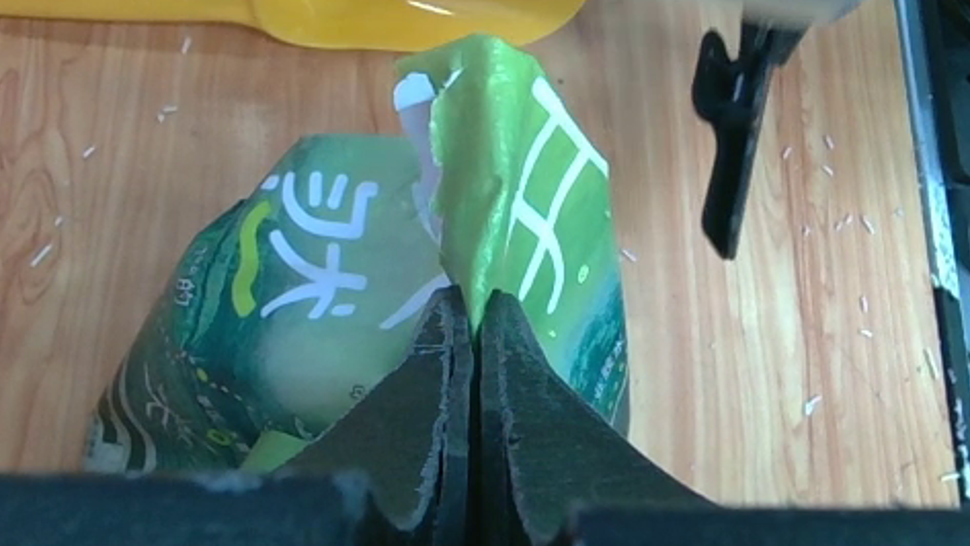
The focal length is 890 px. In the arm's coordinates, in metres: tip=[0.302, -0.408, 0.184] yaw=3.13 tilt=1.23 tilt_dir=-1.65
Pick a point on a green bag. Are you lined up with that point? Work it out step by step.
Green bag: pixel (296, 313)
Going straight down, the gripper lands at: (475, 311)
Offset right in the image ≈ -0.029 m
Offset up in the image ≈ 0.004 m
Image right, in the arm's axes = (cos(yaw), sin(yaw)) = (cos(3.13), sin(3.13)) = (-1.000, 0.012)
Image up, in the arm's axes = (-sin(yaw), cos(yaw)) = (-0.012, -1.000)
Move = offset right × image right + offset up × image up = -0.029 × (-1.000, 0.012) + 0.004 × (-0.012, -1.000) = (0.029, -0.004) m
New position = tip + move = (0.302, -0.408) + (0.029, -0.004) = (0.331, -0.412) m
Length of the move = √(0.029² + (-0.004)²) = 0.029 m
Lined up (within 0.02 m)? 0.029 ≥ 0.02, so no
